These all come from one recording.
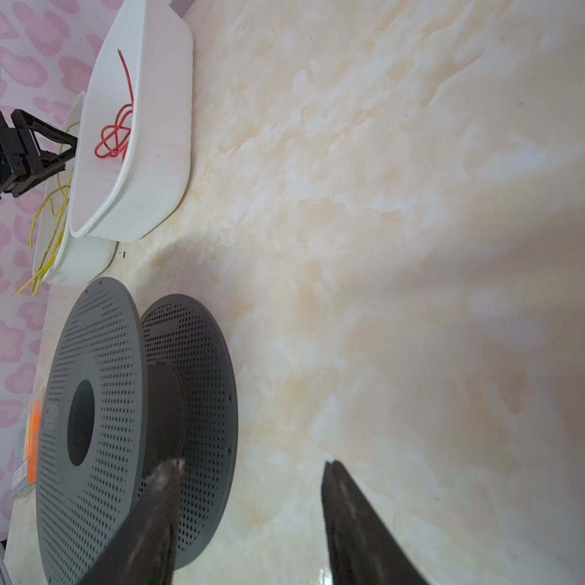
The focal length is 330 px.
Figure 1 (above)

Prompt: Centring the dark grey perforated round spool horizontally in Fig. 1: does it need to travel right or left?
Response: right

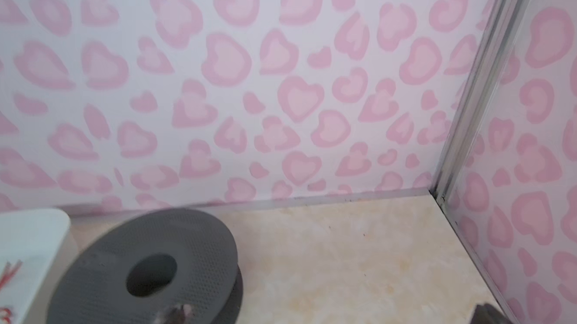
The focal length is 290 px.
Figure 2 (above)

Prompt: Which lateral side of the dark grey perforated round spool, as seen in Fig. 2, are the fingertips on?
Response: right

